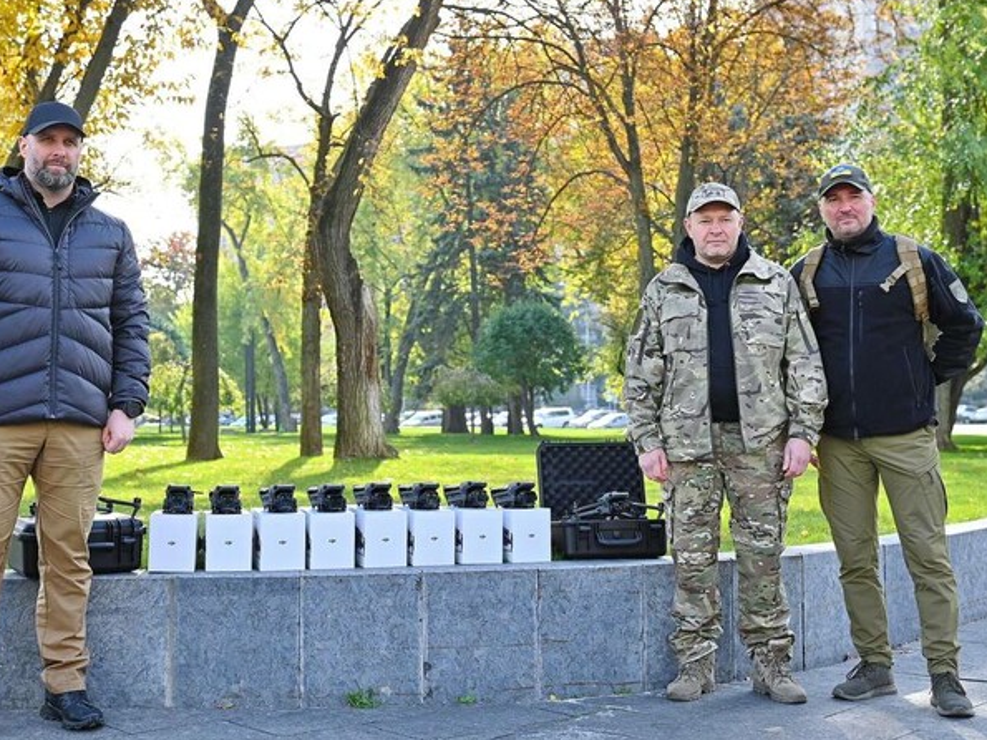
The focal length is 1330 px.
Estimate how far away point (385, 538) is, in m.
6.164
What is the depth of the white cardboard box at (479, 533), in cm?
627.3
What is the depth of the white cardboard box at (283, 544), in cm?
603.9
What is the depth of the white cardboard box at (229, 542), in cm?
599.2
